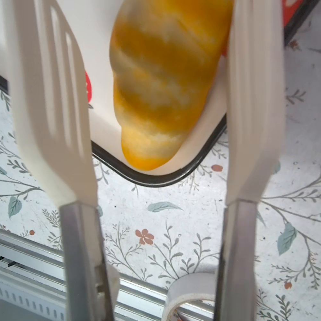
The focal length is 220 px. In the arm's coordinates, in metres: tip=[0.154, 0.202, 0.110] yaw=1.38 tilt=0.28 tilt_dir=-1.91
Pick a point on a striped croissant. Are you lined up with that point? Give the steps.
Striped croissant: pixel (159, 84)
Spot straight below the gripper: (193, 202)
Error right in the picture ≈ -0.016 m
Error up in the picture ≈ 0.084 m
Picture right, in the arm's axes = (cos(yaw), sin(yaw)) = (cos(1.38), sin(1.38)) = (0.190, 0.982)
Picture up, in the arm's axes = (-sin(yaw), cos(yaw)) = (-0.982, 0.190)
Move = error right × picture right + error up × picture up = -0.016 × (0.190, 0.982) + 0.084 × (-0.982, 0.190) = (-0.086, 0.000) m
Goal = tip + move = (0.154, 0.202) + (-0.086, 0.000) = (0.068, 0.202) m
Distance to move = √((-0.086)² + 0.000²) = 0.086 m
Lined up (within 0.02 m)? 0.086 ≥ 0.02, so no
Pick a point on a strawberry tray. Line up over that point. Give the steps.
Strawberry tray: pixel (151, 180)
Spot straight below the gripper: (193, 202)
Error right in the picture ≈ -0.030 m
Error up in the picture ≈ 0.023 m
Picture right, in the arm's axes = (cos(yaw), sin(yaw)) = (cos(1.38), sin(1.38)) = (0.190, 0.982)
Picture up, in the arm's axes = (-sin(yaw), cos(yaw)) = (-0.982, 0.190)
Move = error right × picture right + error up × picture up = -0.030 × (0.190, 0.982) + 0.023 × (-0.982, 0.190) = (-0.028, -0.025) m
Goal = tip + move = (0.154, 0.202) + (-0.028, -0.025) = (0.126, 0.177) m
Distance to move = √((-0.028)² + (-0.025)²) = 0.038 m
Already lined up (within 0.02 m)? 0.038 ≥ 0.02, so no
